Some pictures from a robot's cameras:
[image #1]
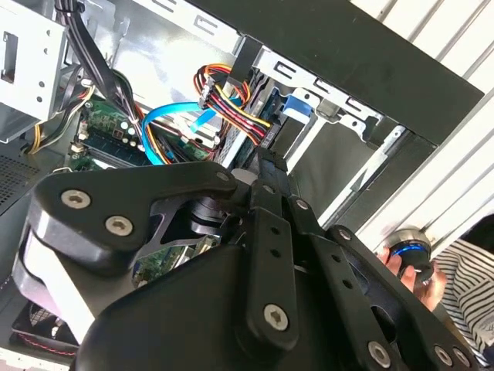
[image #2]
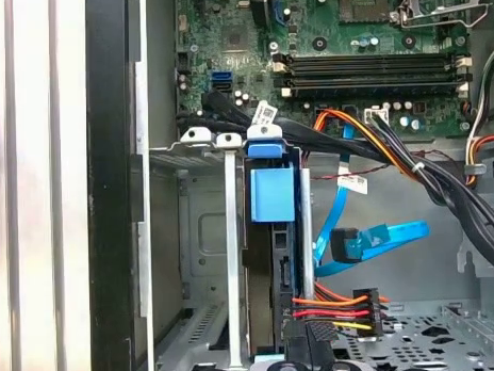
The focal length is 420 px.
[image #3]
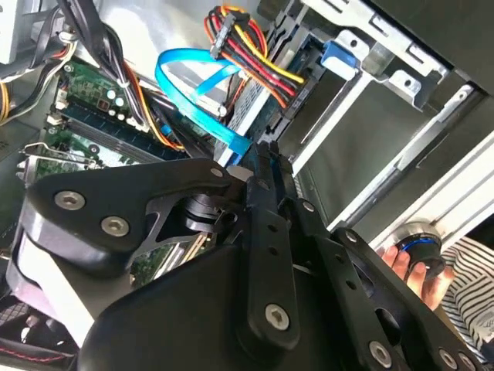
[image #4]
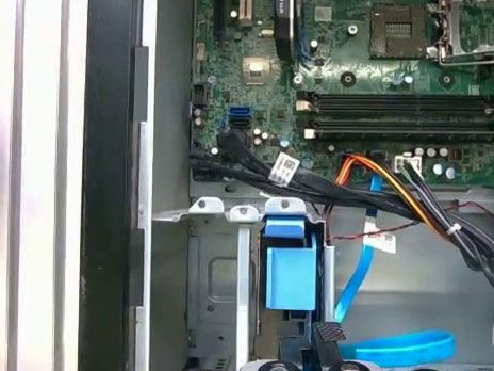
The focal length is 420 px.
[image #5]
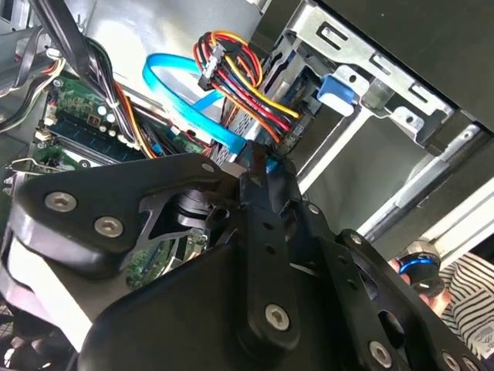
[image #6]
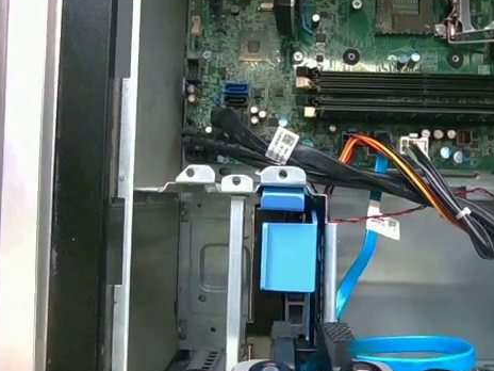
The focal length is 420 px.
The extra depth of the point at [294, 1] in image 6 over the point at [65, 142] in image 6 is 0.087 m.
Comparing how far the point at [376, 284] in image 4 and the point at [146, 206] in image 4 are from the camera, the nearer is the point at [146, 206] in image 4.
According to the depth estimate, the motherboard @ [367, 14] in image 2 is 0.343 m from the camera.
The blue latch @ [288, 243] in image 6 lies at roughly 0.162 m from the camera.
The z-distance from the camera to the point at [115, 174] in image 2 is 0.198 m.
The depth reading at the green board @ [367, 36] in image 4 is 0.317 m.
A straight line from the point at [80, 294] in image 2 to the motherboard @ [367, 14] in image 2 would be 0.344 m long.
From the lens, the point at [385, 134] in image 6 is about 0.269 m away.
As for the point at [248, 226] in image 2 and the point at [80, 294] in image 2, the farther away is the point at [80, 294] in image 2.
